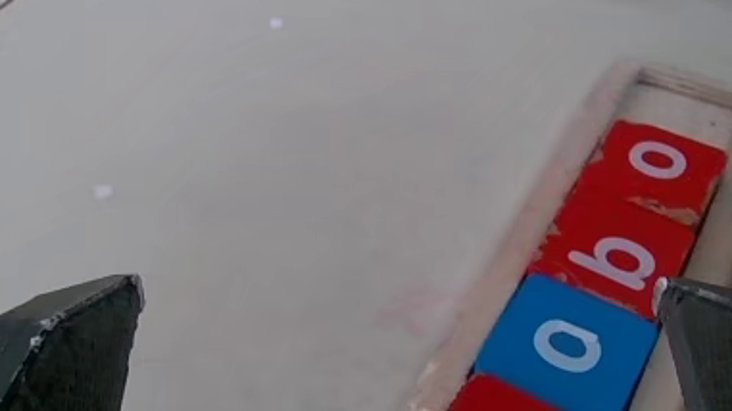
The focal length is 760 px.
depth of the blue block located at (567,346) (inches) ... 7
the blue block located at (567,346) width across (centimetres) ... 3
